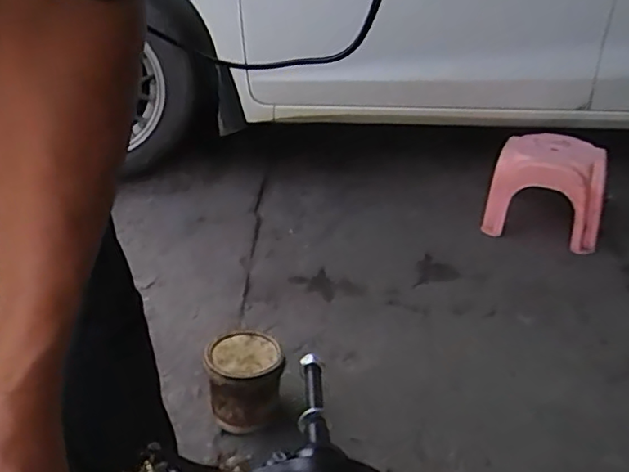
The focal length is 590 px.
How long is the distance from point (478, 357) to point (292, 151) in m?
0.996

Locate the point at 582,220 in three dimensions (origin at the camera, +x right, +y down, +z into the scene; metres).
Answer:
(0.688, -0.042, 1.552)

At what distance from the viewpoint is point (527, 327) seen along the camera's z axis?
1245mm

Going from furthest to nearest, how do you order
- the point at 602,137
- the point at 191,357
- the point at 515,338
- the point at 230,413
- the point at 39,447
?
the point at 602,137 > the point at 515,338 > the point at 191,357 > the point at 230,413 > the point at 39,447

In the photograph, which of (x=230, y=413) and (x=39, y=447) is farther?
(x=230, y=413)

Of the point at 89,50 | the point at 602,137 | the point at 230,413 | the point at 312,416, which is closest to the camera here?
the point at 89,50

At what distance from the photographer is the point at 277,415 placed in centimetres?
95.8

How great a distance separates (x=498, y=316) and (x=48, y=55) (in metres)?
1.170

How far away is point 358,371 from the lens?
1.091 metres

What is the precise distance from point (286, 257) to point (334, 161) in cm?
58.0

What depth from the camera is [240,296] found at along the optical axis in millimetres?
1282

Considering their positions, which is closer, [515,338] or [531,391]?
[531,391]

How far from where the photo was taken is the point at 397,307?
128.2 centimetres

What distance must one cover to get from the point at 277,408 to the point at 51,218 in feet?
2.384

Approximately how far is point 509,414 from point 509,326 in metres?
0.260

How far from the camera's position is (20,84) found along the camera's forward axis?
0.289 metres

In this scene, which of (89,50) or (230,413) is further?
(230,413)

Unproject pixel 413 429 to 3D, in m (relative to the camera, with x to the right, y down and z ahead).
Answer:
(0.160, 0.315, 0.993)

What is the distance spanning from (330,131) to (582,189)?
2.677 ft

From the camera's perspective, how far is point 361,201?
70.60 inches

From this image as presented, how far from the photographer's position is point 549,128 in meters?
1.937

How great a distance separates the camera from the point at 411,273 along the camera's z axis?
4.733 ft

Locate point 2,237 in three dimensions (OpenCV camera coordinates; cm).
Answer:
(-16.9, 0.1, 31.2)
